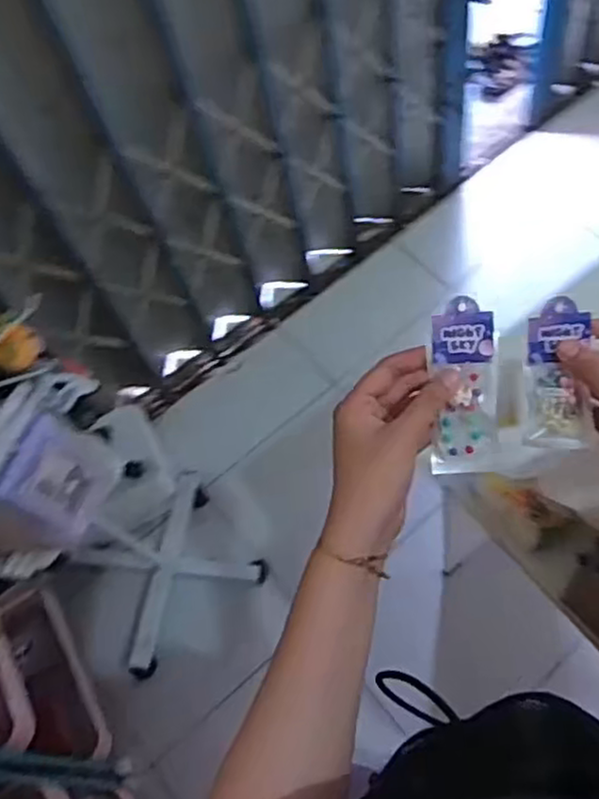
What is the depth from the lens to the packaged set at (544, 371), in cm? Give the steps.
Edges: (560, 295), (553, 448)
Actual size parallel to the image plane ≈ 10.2 cm
Size in pixels = sqrt((560 - 553)^2 + (448 - 295)^2) = 153 px
Focal length ≈ 730 px
Depth = focal length * actual size / size in pixels = 730 * 10.2 / 153 = 48.7 cm
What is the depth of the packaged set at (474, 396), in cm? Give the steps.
Edges: (461, 295), (464, 473)
Actual size parallel to the image plane ≈ 12.1 cm
Size in pixels = sqrt((464 - 461)^2 + (473 - 295)^2) = 178 px
Depth = focal length * actual size / size in pixels = 730 * 12.1 / 178 = 49.6 cm
